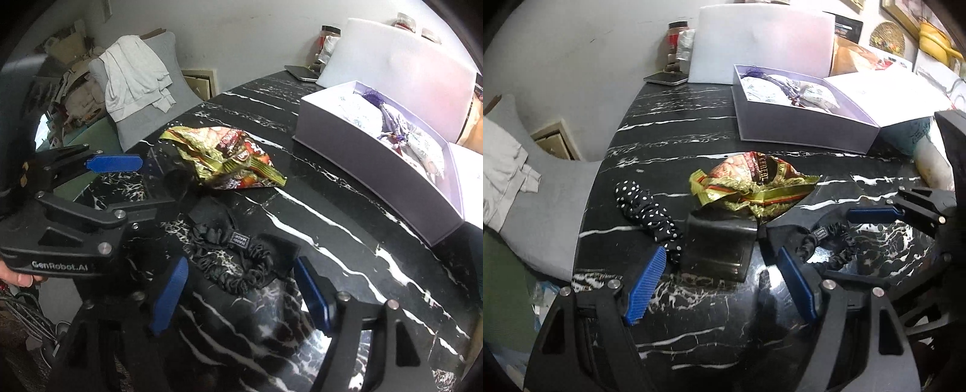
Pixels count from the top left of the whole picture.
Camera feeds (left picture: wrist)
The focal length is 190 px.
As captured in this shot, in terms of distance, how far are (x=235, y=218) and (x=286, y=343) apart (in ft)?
0.364

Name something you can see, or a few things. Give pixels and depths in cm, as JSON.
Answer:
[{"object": "snack wrapper", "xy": [223, 159], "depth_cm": 15.0}, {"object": "black scrunchie", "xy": [238, 261], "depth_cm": 14.0}, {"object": "gift box", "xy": [371, 168], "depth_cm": 15.5}]

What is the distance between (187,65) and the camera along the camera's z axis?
2.625 ft

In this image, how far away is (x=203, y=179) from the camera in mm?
150

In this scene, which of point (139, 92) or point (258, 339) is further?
point (139, 92)

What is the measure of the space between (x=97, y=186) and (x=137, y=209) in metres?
0.163

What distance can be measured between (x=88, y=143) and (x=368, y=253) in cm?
104.5

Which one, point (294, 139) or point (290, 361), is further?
point (294, 139)

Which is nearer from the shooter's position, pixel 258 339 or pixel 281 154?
pixel 258 339

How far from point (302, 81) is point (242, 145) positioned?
383 mm

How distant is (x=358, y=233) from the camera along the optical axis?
0.476 ft

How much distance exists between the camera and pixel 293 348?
0.100 m

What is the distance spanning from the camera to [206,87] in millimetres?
825

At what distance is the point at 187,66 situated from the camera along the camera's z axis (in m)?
0.811

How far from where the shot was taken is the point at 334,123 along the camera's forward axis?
0.522ft

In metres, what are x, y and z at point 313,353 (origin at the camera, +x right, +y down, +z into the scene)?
(0.053, 0.104, 0.095)

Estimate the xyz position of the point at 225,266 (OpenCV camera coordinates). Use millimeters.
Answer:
(-11, 44, 138)

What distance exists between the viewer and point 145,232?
0.157 meters
